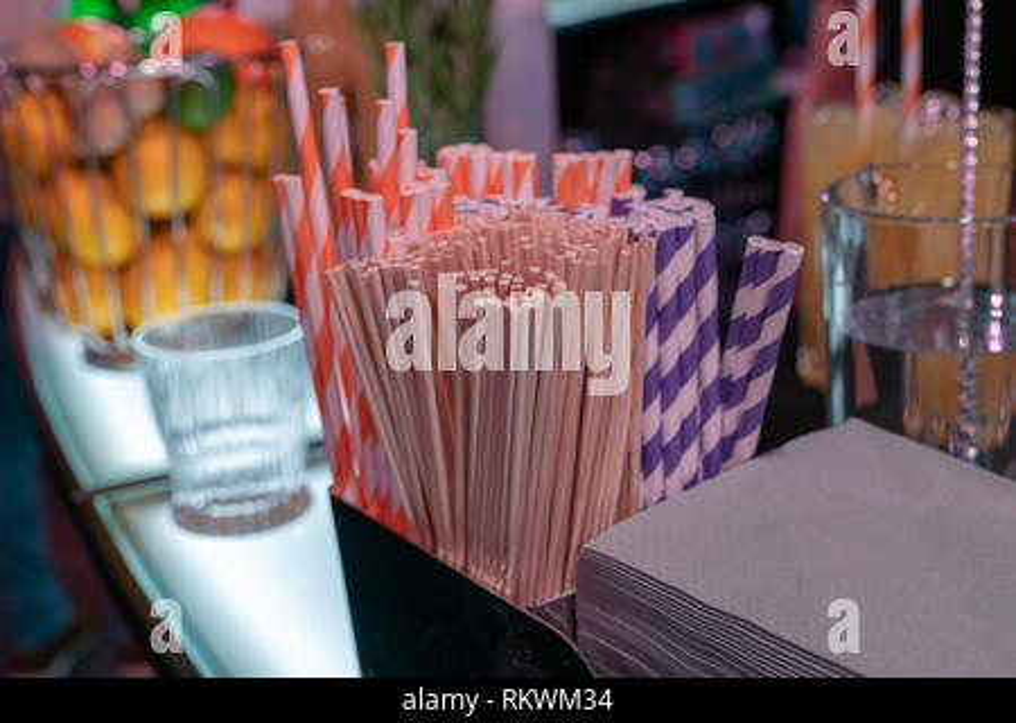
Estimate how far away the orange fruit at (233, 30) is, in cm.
110.6
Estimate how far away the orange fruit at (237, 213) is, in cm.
109.2
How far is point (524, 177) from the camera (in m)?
0.607
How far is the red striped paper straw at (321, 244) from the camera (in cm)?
59.6
